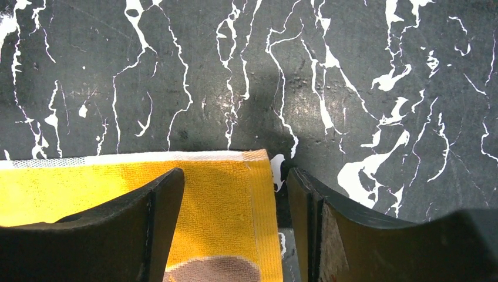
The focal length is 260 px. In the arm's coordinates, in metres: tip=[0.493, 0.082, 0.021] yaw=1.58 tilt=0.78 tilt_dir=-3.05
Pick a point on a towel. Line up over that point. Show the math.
Towel: pixel (225, 246)
Spot straight below the gripper: (235, 171)
Offset right in the image ≈ -0.007 m
Offset up in the image ≈ -0.048 m
Image right, in the arm's axes = (cos(yaw), sin(yaw)) = (cos(1.58), sin(1.58)) = (-0.009, 1.000)
Image up, in the arm's axes = (-sin(yaw), cos(yaw)) = (-1.000, -0.009)
Move = offset right × image right + offset up × image up = -0.007 × (-0.009, 1.000) + (-0.048) × (-1.000, -0.009) = (0.048, -0.007) m
New position = tip + move = (0.493, 0.082) + (0.048, -0.007) = (0.541, 0.075) m
Length of the move = √(0.048² + (-0.007)²) = 0.049 m
Lined up already (within 0.02 m)? 0.049 ≥ 0.02, so no
